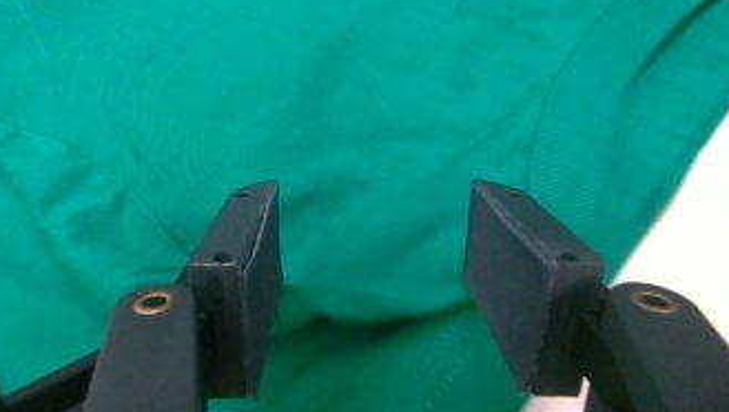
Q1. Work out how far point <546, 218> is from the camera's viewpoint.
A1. 0.084 m

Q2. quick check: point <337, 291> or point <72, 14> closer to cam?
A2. point <337, 291>

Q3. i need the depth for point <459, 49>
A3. 0.165 m

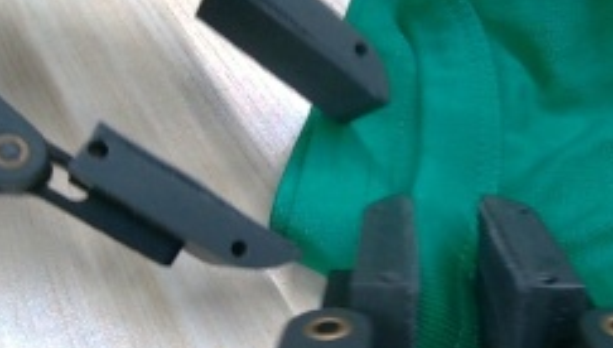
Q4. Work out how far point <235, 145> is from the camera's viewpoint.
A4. 0.145 m

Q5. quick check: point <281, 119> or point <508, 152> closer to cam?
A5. point <508, 152>

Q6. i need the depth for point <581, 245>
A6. 0.094 m

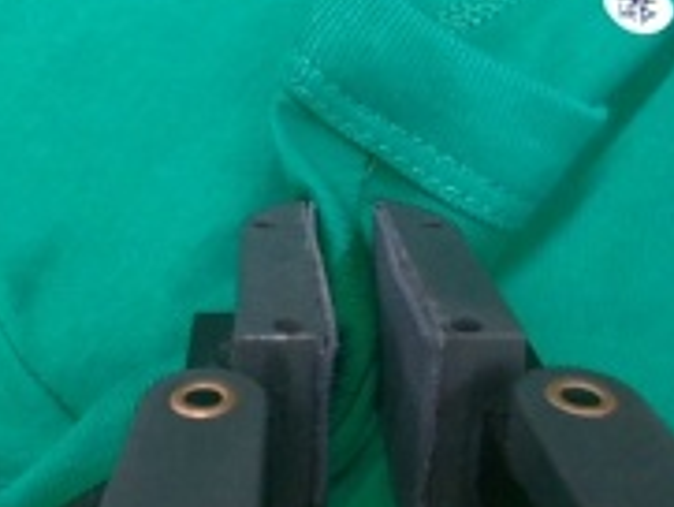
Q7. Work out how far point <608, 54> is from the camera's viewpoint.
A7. 0.126 m

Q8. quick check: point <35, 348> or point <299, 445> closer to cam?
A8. point <299, 445>

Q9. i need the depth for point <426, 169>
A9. 0.112 m

